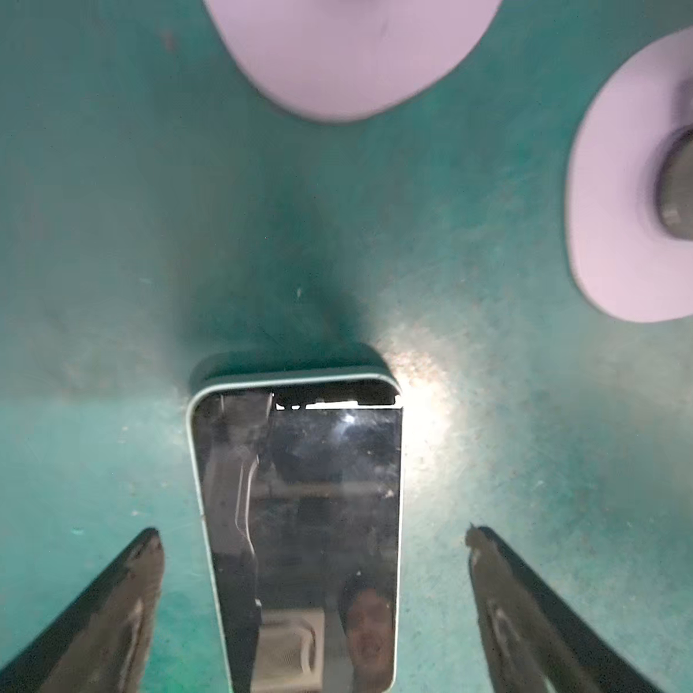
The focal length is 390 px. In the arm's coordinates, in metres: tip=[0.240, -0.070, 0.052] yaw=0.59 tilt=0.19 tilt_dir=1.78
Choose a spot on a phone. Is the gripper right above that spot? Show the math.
Phone: pixel (295, 439)
Going straight down, the gripper lands at: (301, 450)
Error right in the picture ≈ -0.002 m
Error up in the picture ≈ 0.004 m
Picture right, in the arm's axes = (cos(yaw), sin(yaw)) = (cos(0.59), sin(0.59)) = (0.831, 0.556)
Picture up, in the arm's axes = (-sin(yaw), cos(yaw)) = (-0.556, 0.831)
Move = error right × picture right + error up × picture up = -0.002 × (0.831, 0.556) + 0.004 × (-0.556, 0.831) = (-0.004, 0.002) m
Goal = tip + move = (0.240, -0.070) + (-0.004, 0.002) = (0.236, -0.068) m
Length of the move = √((-0.004)² + 0.002²) = 0.004 m
Lined up (within 0.02 m)? 0.004 < 0.02, so yes
